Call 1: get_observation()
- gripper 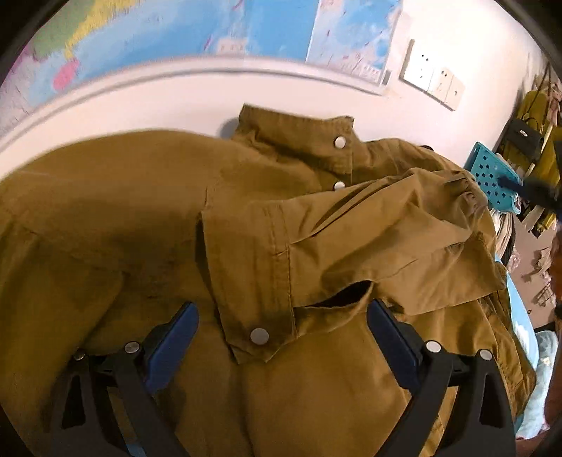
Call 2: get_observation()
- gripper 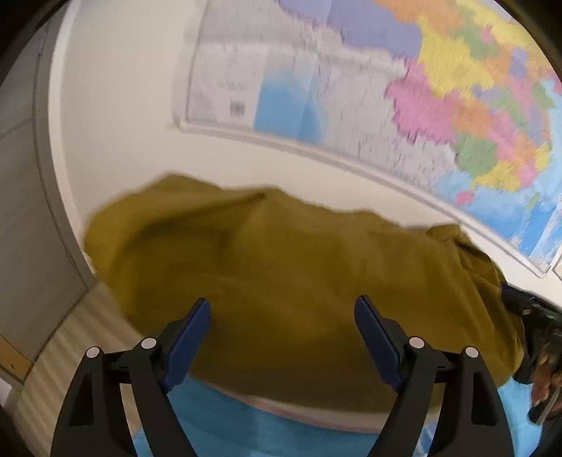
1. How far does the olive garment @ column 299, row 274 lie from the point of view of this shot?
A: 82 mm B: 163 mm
B
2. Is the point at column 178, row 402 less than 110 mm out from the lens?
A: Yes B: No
B
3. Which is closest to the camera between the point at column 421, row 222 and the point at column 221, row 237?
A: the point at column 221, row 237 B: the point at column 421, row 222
A
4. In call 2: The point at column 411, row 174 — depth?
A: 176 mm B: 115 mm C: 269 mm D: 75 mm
C
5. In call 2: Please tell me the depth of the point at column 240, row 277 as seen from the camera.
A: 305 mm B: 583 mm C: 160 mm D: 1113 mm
C
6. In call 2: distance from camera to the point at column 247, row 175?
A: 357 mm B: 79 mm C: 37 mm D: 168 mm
A
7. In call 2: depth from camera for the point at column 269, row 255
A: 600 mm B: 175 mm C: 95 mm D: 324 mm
B
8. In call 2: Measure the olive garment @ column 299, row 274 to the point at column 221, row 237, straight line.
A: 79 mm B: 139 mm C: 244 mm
A
